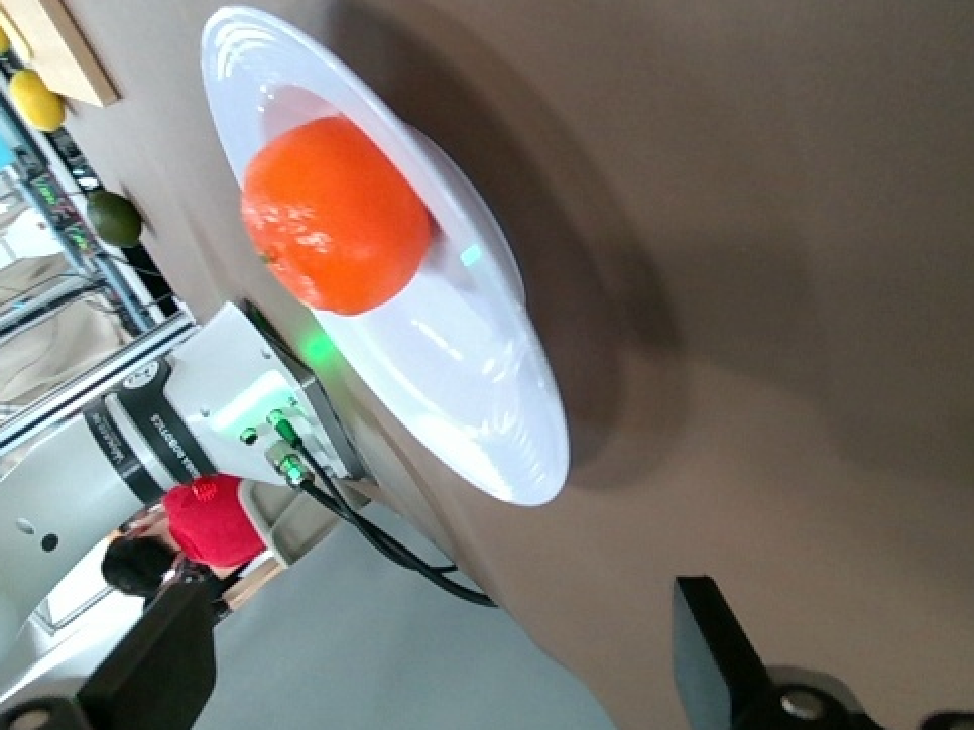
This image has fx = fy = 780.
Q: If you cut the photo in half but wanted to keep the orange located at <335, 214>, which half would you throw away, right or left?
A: right
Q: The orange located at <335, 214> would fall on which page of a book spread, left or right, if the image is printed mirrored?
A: right
